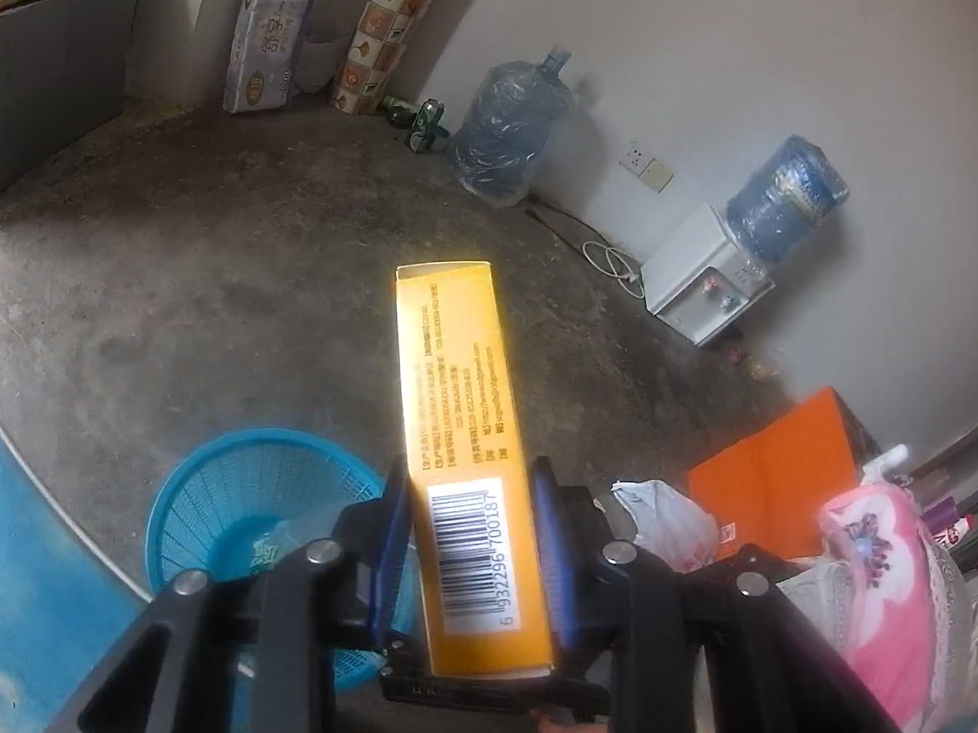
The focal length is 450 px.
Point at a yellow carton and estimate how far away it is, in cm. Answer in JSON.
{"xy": [464, 421], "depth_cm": 11.1}
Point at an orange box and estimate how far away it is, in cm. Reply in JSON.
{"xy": [785, 465], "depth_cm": 68.6}
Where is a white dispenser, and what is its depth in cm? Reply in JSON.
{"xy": [705, 283], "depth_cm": 115.8}
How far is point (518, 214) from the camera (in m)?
1.222
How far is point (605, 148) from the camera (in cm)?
119.9
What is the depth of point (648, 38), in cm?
93.4
